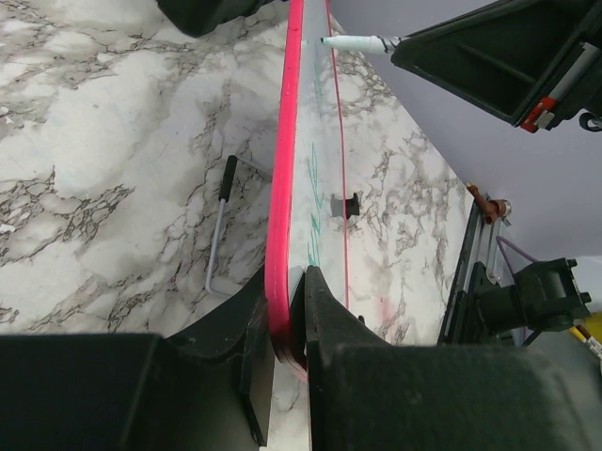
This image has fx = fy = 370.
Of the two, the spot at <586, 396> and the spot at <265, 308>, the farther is the spot at <586, 396>.
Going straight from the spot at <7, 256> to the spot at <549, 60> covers 0.344m.
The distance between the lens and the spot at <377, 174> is 0.558m.
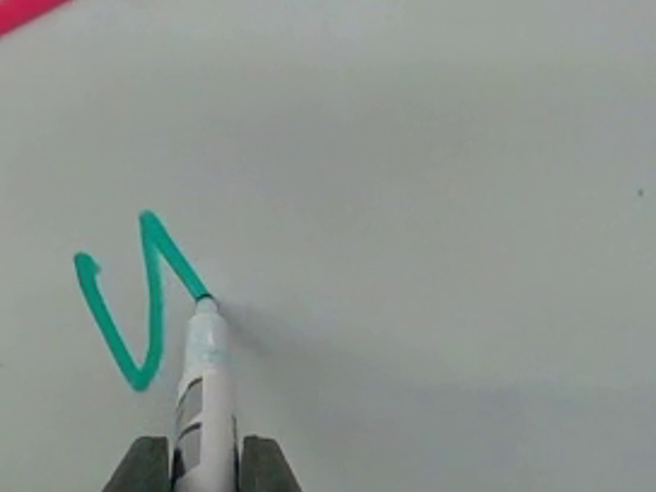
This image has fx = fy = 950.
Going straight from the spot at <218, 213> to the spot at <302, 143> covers 0.021m.
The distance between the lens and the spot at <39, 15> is 0.169m.
